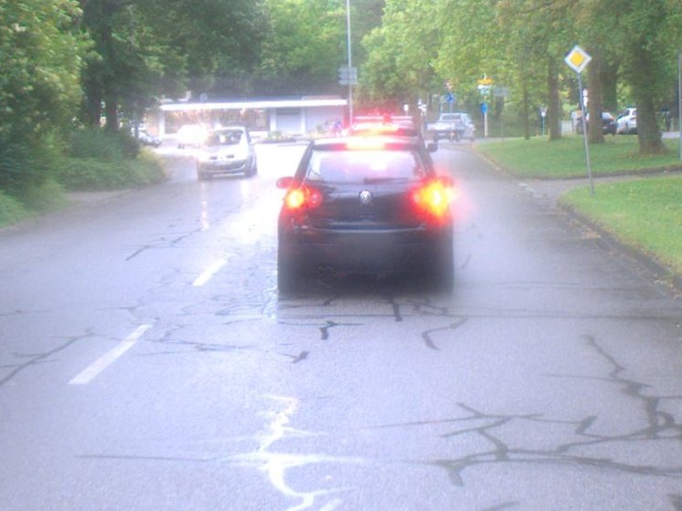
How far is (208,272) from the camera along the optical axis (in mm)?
16263

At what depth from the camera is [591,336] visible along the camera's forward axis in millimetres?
11210

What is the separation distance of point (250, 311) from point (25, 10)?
59.8ft

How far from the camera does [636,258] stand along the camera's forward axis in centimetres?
1787

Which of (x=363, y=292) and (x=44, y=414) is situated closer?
(x=44, y=414)

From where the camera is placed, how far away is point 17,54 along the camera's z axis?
1139 inches

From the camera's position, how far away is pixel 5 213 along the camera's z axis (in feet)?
90.3

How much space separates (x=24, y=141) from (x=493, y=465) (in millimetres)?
23586

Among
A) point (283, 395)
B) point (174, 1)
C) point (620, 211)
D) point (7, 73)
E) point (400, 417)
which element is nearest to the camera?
point (400, 417)

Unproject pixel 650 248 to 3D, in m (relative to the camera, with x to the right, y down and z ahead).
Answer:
(3.71, -0.08, 17.48)

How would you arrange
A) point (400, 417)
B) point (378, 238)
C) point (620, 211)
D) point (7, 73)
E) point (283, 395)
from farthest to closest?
point (7, 73) > point (620, 211) > point (378, 238) > point (283, 395) > point (400, 417)

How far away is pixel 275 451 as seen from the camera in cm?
730

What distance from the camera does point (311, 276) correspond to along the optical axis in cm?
1417

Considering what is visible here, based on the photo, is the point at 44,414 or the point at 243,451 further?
the point at 44,414

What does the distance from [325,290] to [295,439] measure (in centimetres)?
682

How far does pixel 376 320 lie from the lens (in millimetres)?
12091

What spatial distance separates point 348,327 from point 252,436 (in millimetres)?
4240

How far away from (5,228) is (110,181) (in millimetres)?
15746

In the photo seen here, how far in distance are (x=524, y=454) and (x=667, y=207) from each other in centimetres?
1784

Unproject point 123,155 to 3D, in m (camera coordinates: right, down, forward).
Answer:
(-6.32, -2.77, 42.94)

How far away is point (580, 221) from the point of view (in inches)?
971

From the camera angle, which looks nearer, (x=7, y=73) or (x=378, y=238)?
(x=378, y=238)

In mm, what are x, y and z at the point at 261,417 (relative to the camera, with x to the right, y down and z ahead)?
(-425, 831, 8038)
